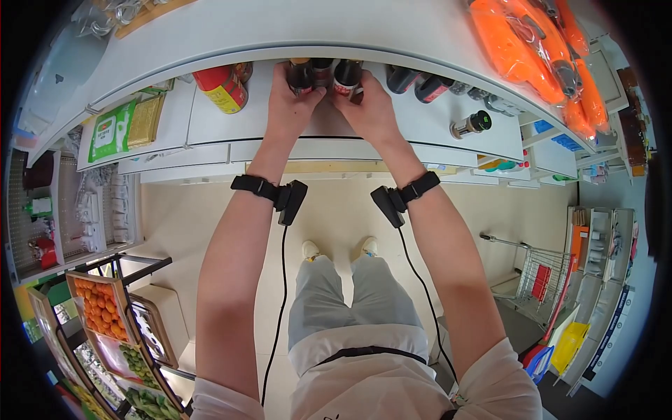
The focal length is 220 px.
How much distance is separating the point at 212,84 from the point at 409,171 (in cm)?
33.9

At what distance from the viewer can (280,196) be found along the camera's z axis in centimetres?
31.3

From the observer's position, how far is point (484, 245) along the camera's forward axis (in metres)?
1.424

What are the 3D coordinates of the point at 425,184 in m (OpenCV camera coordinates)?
(0.133, -0.034, 0.296)

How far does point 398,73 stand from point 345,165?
1.531ft

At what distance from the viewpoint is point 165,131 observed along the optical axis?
359 millimetres

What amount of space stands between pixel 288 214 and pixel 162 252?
1.503 meters

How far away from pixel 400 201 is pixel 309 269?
573mm

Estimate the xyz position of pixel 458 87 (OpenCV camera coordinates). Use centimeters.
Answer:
(29.5, -28.5, 39.1)

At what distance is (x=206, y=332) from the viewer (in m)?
0.200

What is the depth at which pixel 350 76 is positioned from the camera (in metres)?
0.287

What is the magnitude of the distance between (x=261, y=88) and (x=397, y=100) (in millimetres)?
292

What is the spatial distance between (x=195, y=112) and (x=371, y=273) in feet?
2.554

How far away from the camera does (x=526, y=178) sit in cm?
100.1

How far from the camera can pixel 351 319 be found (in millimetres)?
533

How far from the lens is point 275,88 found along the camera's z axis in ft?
0.948

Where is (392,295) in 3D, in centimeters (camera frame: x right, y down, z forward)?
(18.6, 28.0, 63.4)

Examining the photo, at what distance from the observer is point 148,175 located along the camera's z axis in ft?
2.362
